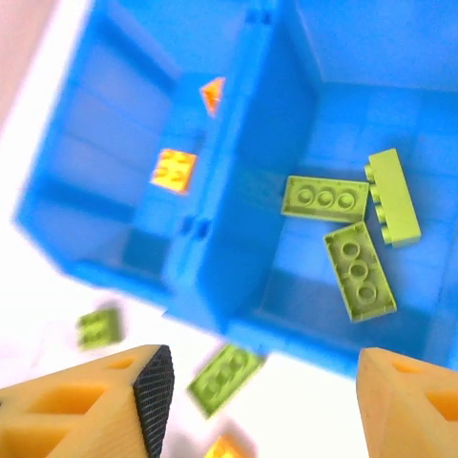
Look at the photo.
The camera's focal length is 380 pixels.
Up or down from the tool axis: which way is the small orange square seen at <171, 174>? down
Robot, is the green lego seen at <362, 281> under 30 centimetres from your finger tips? yes
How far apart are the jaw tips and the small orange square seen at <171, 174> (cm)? about 24.4 centimetres
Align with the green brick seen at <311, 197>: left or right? right
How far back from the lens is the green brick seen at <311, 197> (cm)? about 29.2 centimetres
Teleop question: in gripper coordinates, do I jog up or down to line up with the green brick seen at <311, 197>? down
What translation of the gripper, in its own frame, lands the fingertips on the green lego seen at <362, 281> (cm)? right: 7.0 centimetres, then down: 7.8 centimetres, then forward: 15.0 centimetres
